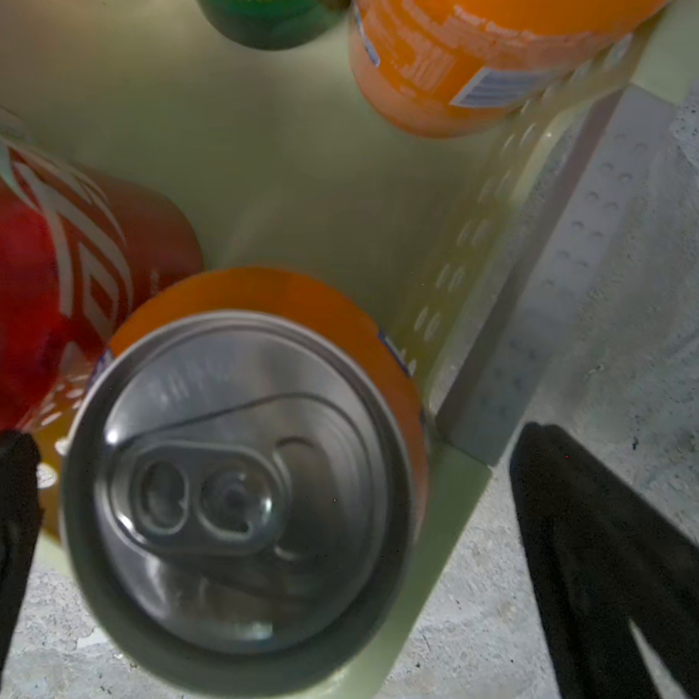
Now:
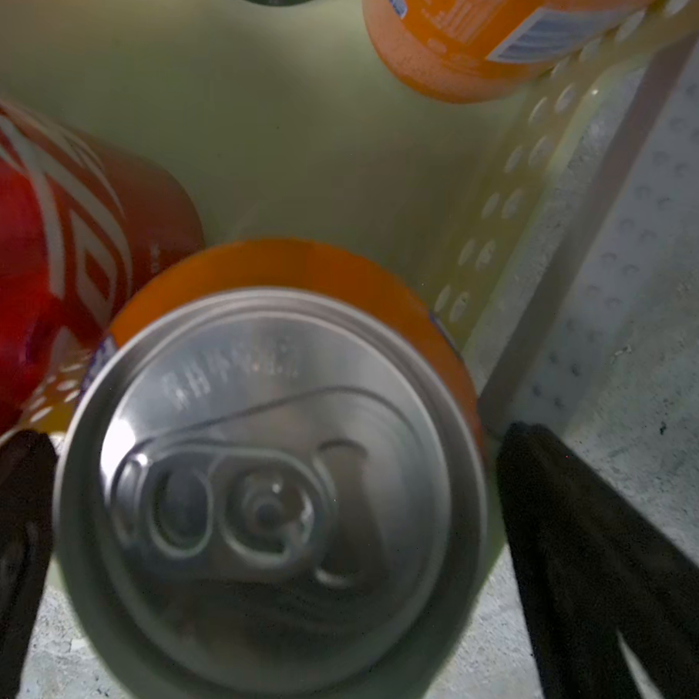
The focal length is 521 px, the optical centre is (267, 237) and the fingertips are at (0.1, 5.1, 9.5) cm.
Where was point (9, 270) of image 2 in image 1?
[27, 293]
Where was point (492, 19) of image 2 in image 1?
[447, 74]
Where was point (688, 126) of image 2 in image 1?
[615, 170]
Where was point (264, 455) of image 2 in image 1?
[232, 450]
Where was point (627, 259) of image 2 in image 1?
[563, 286]
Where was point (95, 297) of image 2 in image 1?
[98, 315]
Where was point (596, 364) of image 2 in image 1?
[537, 381]
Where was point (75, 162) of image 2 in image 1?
[83, 200]
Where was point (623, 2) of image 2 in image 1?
[555, 62]
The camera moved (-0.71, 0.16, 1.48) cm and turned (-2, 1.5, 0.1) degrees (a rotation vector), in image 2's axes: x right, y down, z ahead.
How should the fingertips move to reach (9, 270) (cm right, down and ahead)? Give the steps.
In image 1: (27, 293)
Lens distortion: small
Without the rotation = (27, 293) rotated by (2, -1.5, -0.1) degrees = (11, 276)
Disparity in y = 276 - 270 = 6 px, too small to triangulate
Estimated depth ~ 8.2 cm
Right of the camera = (x - centre x) * depth / focal length = (9 - 267) * 8.2 / 521 = -4.1 cm
Down from the camera = (y - centre y) * depth / focal length = (270 - 237) * 8.2 / 521 = 0.5 cm
From the fingertips = (right, down, depth) - fingertips = (-4.1, 0.5, 8.2) - (0.1, 5.1, 9.5) = (-4.2, -4.6, -1.3) cm
Would the fingertips close on that exact spot? no
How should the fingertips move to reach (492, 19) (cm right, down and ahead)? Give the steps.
In image 1: (447, 74)
Lens distortion: small
Without the rotation = (447, 74) rotated by (2, -1.5, -0.1) degrees = (434, 55)
Disparity in x = 434 - 492 = -58 px
Pixels from centre = 434 - 267 = 167 px
Depth = (focal length * move right - pixels from centre * move ahead) / disparity = (521 * (-0.71) - 167 * 1.48) / (-58) = (-369.91 - 247.16) / (-58) = -617.07 / (-58) = 10.6 cm
Right of the camera ~ 4.6 cm
Down from the camera ~ -4.1 cm
From the fingertips = (right, down, depth) - fingertips = (4.6, -4.1, 10.6) - (0.1, 5.1, 9.5) = (4.5, -9.2, 1.1) cm
Would the fingertips close on that exact spot? no
